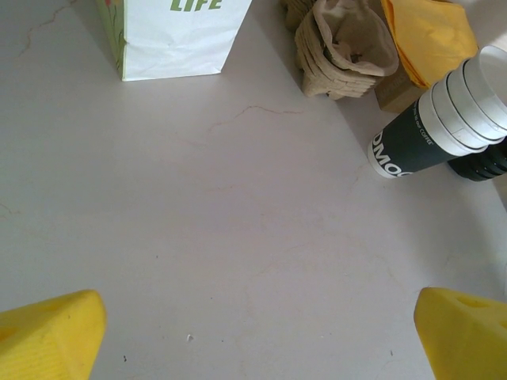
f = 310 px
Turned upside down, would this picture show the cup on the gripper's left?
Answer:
Yes.
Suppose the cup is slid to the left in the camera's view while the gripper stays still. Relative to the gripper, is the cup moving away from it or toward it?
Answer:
Toward it.
